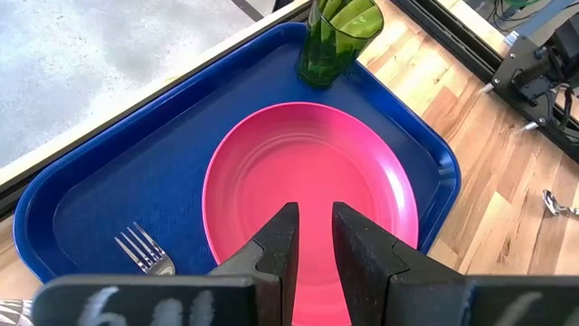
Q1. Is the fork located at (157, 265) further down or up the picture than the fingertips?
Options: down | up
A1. down

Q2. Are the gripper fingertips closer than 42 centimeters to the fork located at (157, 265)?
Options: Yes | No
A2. Yes

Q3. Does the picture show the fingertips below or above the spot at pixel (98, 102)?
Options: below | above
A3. below

